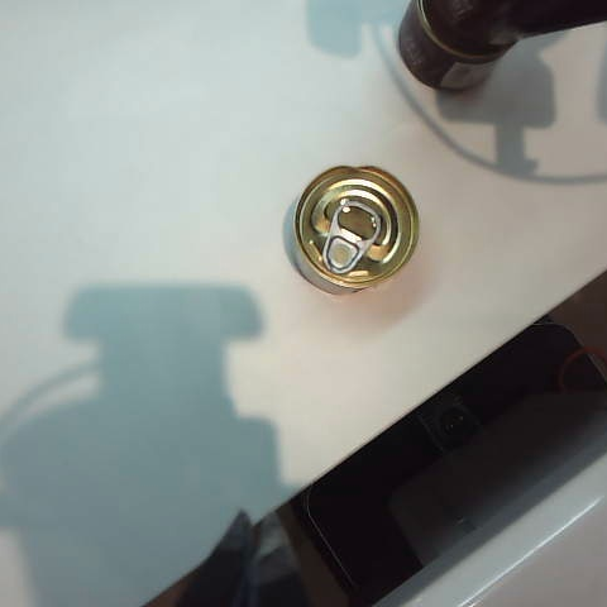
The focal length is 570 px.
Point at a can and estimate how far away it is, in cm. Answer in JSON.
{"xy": [355, 224], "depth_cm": 24.9}
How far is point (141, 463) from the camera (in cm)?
26.5
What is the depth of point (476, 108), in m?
0.294
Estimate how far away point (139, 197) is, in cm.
27.5
